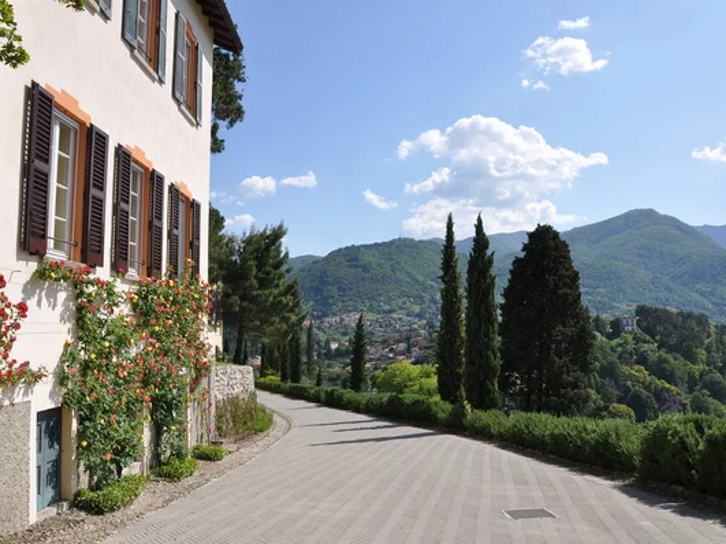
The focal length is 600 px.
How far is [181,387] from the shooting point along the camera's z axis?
11584 mm

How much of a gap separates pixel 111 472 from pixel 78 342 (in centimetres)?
202

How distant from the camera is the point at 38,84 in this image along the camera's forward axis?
706cm

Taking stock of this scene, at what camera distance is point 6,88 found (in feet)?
21.1

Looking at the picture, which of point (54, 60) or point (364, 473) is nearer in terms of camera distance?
point (54, 60)

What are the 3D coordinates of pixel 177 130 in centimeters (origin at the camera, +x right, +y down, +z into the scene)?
(-384, -292, 1246)

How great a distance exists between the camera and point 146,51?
10.7 metres

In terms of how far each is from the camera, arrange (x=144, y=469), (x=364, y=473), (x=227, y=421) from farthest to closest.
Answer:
(x=227, y=421), (x=364, y=473), (x=144, y=469)

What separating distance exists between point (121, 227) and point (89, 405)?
2859mm

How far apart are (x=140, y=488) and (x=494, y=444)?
38.4ft

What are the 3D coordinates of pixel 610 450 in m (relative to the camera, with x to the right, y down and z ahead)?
(5.22, 3.76, 12.61)

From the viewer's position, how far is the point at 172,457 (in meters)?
11.4

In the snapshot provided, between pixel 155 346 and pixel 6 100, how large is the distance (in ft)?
16.1

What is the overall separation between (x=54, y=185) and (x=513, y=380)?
92.9 ft

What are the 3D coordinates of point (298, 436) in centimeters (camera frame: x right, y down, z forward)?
(-214, 551, 2011)

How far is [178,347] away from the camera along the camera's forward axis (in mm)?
11365

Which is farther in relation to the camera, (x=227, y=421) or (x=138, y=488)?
(x=227, y=421)

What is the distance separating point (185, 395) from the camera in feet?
38.5

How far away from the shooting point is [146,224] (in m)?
10.7

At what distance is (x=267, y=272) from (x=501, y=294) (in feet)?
50.3

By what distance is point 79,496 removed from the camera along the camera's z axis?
25.8 feet

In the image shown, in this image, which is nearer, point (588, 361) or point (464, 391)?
point (464, 391)

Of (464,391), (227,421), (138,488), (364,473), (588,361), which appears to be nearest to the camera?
(138,488)
